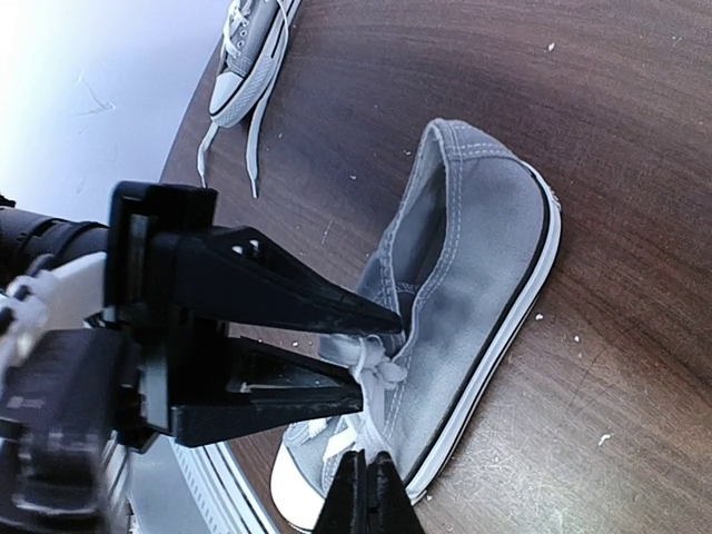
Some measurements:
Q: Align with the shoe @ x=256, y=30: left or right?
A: left
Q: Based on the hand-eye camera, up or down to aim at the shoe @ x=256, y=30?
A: up
